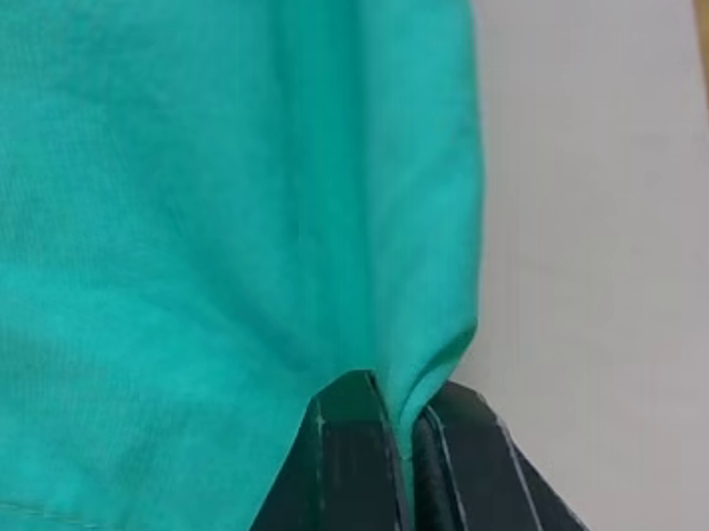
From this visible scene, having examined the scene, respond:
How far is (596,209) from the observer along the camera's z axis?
0.130 m

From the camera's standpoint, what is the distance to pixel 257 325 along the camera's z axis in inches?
4.02

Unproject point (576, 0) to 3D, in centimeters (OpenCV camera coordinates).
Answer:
(3.9, -4.7, 14.6)

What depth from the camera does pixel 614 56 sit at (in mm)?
143

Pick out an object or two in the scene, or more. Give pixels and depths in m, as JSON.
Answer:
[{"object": "shorts", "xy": [62, 213], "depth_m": 0.100}]

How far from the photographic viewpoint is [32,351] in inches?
3.65

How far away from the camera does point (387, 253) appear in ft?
0.303

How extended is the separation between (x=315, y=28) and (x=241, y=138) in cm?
1.9

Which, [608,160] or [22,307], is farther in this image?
[608,160]

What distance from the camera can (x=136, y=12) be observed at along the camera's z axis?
0.356ft

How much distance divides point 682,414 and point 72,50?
0.103 metres

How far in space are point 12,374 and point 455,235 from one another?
5.6cm

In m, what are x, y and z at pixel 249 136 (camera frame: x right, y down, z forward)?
(-0.015, -0.017, 0.108)

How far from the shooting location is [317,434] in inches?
2.90

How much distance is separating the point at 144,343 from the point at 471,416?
0.043 metres

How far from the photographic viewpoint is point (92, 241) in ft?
0.329

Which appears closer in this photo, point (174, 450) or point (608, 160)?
point (174, 450)
